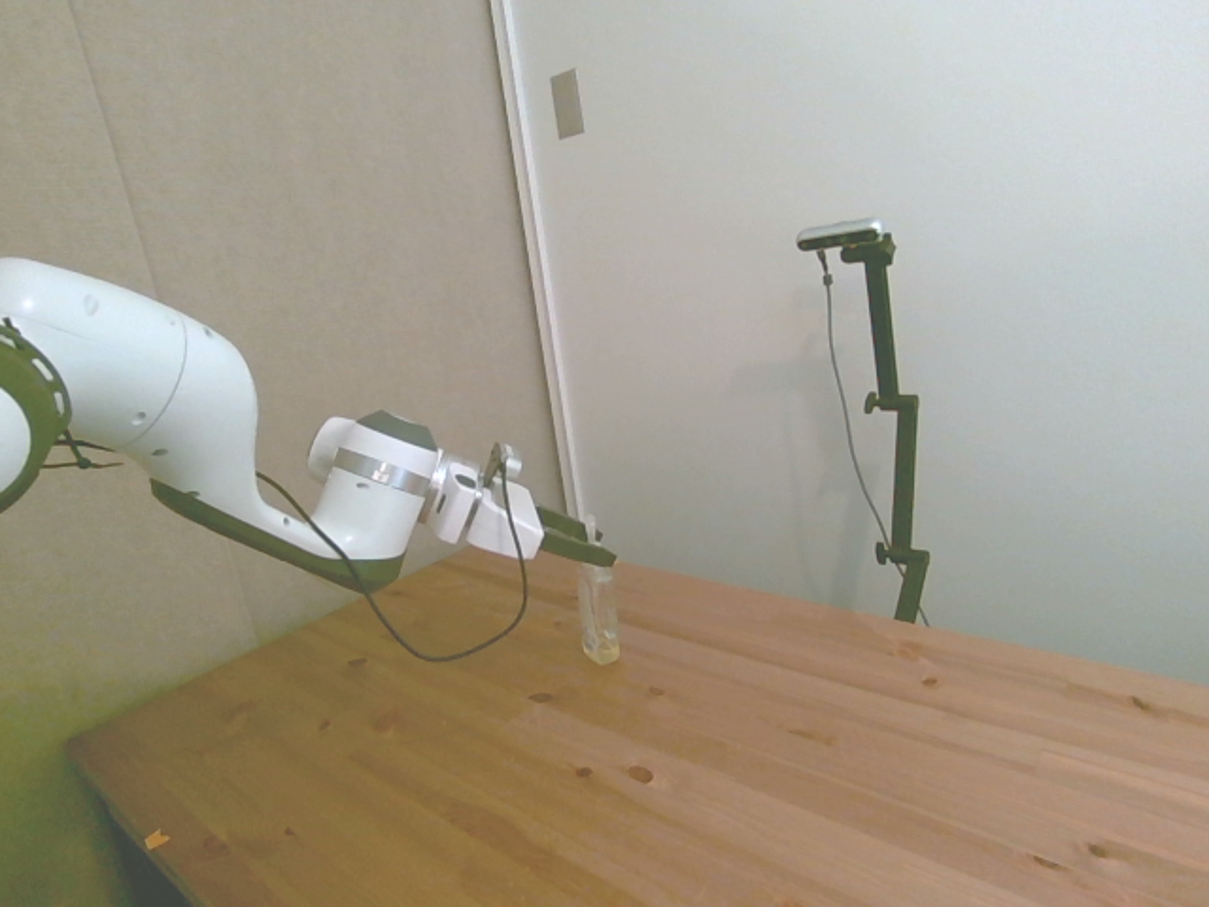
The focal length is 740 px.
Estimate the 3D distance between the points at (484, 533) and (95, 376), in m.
0.39
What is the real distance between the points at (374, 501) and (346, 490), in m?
0.03
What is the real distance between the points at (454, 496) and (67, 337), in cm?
39.1
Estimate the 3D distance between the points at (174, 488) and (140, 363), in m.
0.12
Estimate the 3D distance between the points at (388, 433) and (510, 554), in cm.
18.1
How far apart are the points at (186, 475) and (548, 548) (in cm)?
38.4
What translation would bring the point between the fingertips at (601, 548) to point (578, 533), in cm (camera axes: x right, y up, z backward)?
-2.9, 1.5, -3.3
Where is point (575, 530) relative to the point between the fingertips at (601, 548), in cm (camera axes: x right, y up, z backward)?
-3.4, 2.0, -3.1
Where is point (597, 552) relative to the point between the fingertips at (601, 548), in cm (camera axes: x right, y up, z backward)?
-0.4, 0.2, 5.3
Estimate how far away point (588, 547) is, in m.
0.85
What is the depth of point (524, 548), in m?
0.79
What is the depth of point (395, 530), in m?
0.72
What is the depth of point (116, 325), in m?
0.48
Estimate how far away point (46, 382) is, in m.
0.42
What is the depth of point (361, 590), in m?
0.72
